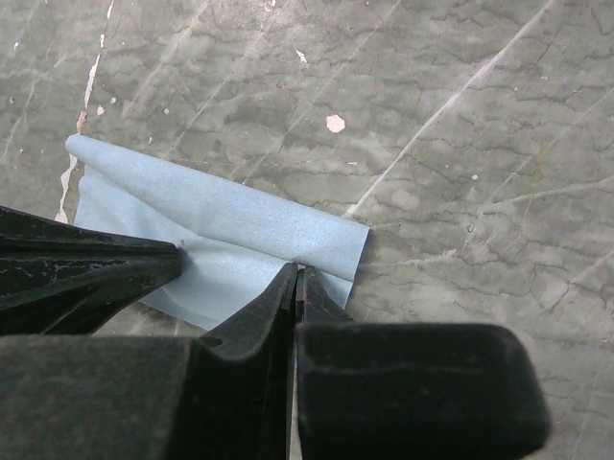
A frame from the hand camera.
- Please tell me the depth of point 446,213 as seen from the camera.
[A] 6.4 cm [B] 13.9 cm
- [B]
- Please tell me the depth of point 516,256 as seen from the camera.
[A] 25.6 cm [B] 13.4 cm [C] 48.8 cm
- [B]
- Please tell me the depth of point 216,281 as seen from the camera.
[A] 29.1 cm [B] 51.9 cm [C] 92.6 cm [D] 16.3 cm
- [D]
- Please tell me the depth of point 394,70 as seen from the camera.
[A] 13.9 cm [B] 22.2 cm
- [A]
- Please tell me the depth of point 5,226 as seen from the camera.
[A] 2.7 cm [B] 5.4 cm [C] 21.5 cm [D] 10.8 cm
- [D]
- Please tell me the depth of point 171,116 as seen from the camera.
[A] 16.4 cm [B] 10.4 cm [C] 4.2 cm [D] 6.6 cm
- [A]
